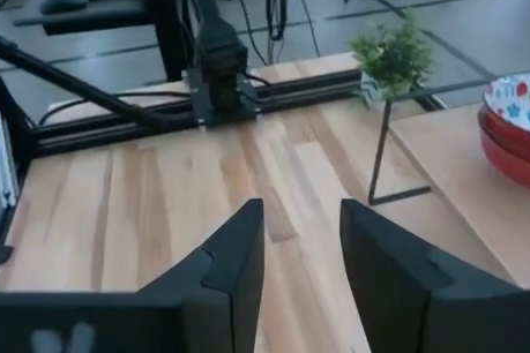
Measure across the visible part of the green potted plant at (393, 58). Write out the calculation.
Actual span ~ 11.9 cm
Opposite edges: (362, 74), (425, 42)
Span in pixels = sqrt((425 - 362)**2 + (74 - 42)**2) = 71 px
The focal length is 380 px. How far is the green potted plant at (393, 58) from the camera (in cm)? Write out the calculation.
Depth = focal length * actual span / span in pixels = 380 * 11.9 / 71 = 63.7 cm
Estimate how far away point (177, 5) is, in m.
1.078
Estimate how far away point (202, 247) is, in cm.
7.4
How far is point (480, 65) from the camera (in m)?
2.362
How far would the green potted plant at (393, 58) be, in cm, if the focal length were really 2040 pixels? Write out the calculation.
Depth = focal length * actual span / span in pixels = 2040 * 11.9 / 71 = 341.9 cm
